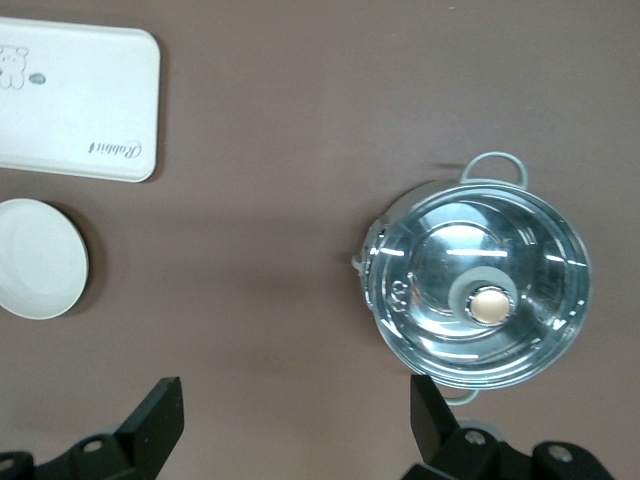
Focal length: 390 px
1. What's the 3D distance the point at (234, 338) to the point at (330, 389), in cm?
17.4 cm
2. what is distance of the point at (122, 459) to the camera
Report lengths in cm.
9.8 cm
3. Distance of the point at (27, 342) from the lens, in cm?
67.1 cm
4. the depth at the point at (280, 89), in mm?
553 mm
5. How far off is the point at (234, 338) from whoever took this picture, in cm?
62.2 cm
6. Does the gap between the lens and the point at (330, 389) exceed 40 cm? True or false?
true
